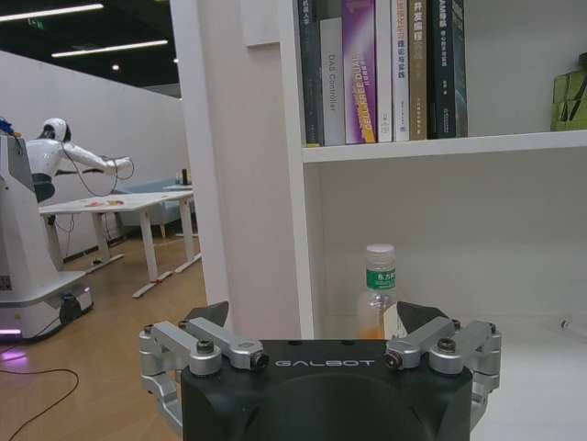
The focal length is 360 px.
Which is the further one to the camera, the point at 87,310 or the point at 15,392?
the point at 87,310

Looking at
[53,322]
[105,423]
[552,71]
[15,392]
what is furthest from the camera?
[53,322]

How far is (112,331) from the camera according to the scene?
7.611 ft

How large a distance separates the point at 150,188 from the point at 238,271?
3.885 metres

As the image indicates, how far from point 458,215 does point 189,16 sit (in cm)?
61.7

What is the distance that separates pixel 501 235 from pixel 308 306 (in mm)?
416

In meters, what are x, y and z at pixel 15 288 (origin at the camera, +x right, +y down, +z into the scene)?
(-1.666, 0.351, 2.196)

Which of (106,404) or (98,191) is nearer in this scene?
(106,404)

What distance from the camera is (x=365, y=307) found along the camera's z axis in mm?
515

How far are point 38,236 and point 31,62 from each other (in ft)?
7.451

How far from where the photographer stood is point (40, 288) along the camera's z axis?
2265mm

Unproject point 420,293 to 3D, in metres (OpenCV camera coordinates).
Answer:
(0.244, 0.126, 0.728)

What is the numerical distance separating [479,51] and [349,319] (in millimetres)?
528

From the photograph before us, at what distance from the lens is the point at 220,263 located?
773 millimetres

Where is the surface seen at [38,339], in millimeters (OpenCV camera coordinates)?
(-1569, 667, 2253)

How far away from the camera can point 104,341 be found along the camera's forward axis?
2207 mm

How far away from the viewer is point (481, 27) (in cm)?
60.5

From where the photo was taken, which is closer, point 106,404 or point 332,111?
point 332,111

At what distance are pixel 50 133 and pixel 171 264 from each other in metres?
1.495

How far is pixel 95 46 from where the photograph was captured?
5141mm

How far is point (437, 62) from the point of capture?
45.6cm

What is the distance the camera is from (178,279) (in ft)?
10.320

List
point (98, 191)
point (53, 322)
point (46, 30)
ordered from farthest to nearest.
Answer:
point (46, 30), point (98, 191), point (53, 322)
